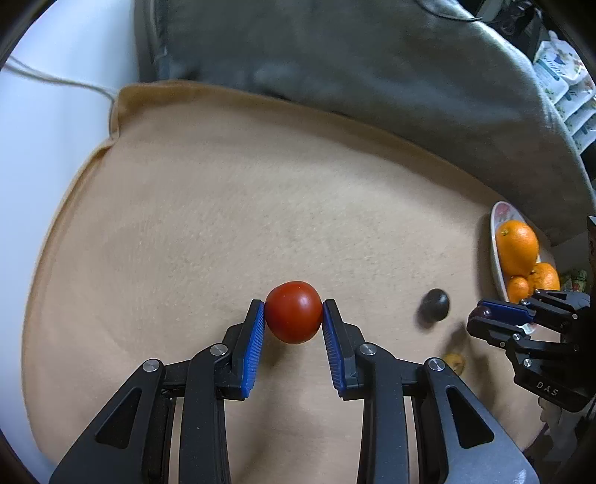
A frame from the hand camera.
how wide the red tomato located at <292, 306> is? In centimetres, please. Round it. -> 3 cm
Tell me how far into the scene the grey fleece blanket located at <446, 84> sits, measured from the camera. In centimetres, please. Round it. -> 14 cm
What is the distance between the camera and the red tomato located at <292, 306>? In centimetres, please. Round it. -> 11 cm
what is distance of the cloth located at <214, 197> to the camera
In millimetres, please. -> 168 mm
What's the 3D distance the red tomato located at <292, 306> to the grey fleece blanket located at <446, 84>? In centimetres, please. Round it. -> 23 cm
